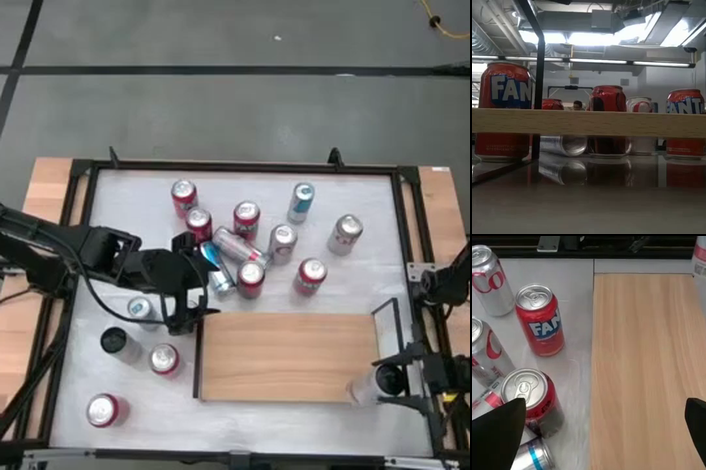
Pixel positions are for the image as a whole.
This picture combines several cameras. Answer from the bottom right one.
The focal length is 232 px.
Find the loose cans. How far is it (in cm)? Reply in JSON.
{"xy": [538, 319], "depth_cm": 33.3}
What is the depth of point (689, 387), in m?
0.34
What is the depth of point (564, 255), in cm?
56.5
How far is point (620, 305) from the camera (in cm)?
42.5
